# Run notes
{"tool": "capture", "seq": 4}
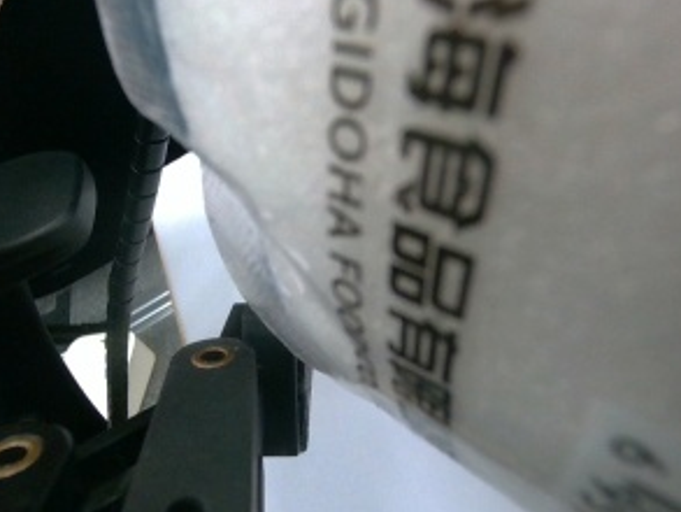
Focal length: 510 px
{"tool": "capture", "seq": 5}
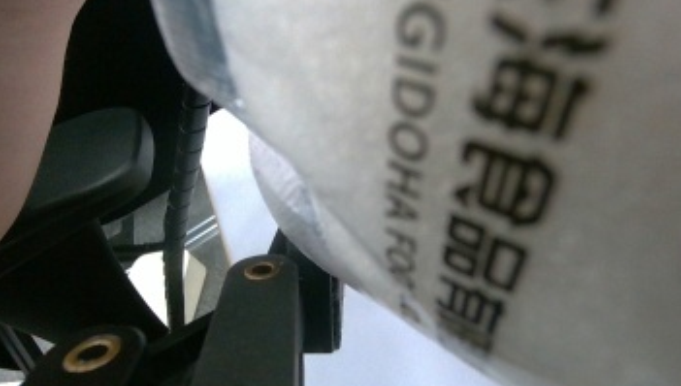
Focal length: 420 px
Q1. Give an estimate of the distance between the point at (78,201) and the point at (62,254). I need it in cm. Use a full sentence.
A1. The estimated distance from the point at (62,254) to the point at (78,201) is 7 cm.

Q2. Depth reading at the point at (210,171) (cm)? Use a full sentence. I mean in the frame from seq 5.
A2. The scene depth at the point at (210,171) is 35 cm.

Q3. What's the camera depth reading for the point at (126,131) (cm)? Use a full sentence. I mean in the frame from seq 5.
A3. Along the camera's viewing axis, the point at (126,131) is 26 cm out.

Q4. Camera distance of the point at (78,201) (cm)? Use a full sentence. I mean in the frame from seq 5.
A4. The distance from the camera to the point at (78,201) is 23 cm.

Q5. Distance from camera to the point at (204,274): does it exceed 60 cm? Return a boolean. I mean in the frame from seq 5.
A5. True

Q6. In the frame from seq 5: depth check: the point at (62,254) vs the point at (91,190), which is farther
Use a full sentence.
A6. Comparing how far the point at (62,254) and the point at (91,190) are from the camera, the farther is the point at (62,254).

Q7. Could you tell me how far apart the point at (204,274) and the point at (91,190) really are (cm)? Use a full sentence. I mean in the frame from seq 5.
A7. The point at (204,274) and the point at (91,190) are 105 cm apart.

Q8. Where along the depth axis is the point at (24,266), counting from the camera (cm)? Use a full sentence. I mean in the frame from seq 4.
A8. The camera sees the point at (24,266) at a depth of 22 cm.

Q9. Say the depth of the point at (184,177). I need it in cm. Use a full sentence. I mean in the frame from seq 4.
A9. The scene depth at the point at (184,177) is 37 cm.

